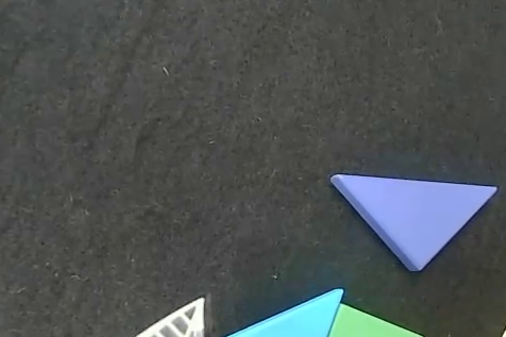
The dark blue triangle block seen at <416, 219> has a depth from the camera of 7.0 inches.
